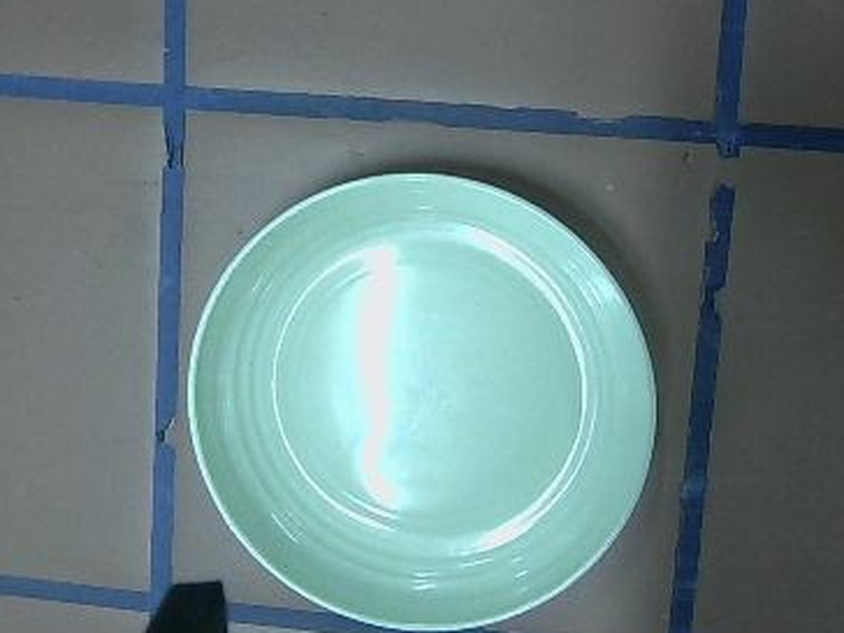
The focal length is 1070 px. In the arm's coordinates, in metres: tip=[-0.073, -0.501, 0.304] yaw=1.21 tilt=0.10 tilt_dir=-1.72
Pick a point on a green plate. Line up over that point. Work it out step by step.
Green plate: at (423, 402)
Going straight down, the gripper lands at: (564, 259)
Gap right in the image ≈ -0.064 m
Gap up in the image ≈ -0.067 m
Image right, in the arm's axes = (cos(yaw), sin(yaw)) = (cos(1.21), sin(1.21)) = (0.353, 0.936)
Image up, in the arm's axes = (-sin(yaw), cos(yaw)) = (-0.936, 0.353)
Move = gap right × image right + gap up × image up = -0.064 × (0.353, 0.936) + (-0.067) × (-0.936, 0.353) = (0.040, -0.084) m
Target = tip + move = (-0.073, -0.501) + (0.040, -0.084) = (-0.033, -0.585) m
Length of the move = √(0.040² + (-0.084)²) = 0.093 m
Already lined up (within 0.02 m)? 0.093 ≥ 0.02, so no
